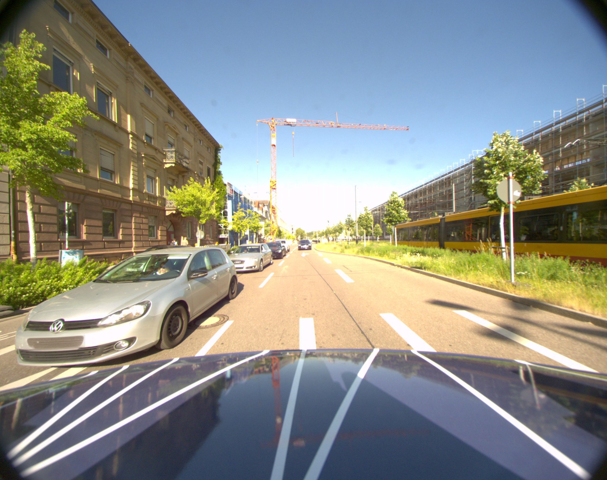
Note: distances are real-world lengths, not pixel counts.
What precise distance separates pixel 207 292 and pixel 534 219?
14309mm

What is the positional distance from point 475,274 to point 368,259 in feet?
24.4

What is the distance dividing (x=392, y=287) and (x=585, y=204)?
8.49 meters

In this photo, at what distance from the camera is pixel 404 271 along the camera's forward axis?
9.70 metres

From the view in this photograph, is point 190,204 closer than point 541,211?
No

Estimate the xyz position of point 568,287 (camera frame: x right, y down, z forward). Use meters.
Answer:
(7.32, 1.26, 5.92)

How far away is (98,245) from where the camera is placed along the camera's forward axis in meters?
12.5

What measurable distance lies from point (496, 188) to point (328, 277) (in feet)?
23.0

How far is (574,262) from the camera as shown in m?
8.53

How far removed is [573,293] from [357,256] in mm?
12671

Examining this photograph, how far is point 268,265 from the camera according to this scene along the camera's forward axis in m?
13.3

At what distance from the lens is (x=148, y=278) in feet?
15.2

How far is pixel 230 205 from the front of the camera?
29863 mm

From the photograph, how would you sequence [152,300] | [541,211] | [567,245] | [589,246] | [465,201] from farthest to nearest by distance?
[465,201] → [541,211] → [567,245] → [589,246] → [152,300]

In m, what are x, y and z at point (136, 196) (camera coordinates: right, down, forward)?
(-12.12, -3.26, 15.36)

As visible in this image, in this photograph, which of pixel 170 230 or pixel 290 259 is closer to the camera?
pixel 290 259

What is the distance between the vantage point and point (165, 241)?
60.5 feet

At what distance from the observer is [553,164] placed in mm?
37423

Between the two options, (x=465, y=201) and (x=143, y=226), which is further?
(x=465, y=201)

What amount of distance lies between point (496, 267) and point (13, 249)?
63.8 feet

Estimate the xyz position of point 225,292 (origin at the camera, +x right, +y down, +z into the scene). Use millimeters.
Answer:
(-1945, 1235, 5243)

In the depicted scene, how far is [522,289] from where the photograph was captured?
5211 mm

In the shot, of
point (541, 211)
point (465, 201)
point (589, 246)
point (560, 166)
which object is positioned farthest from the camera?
point (465, 201)
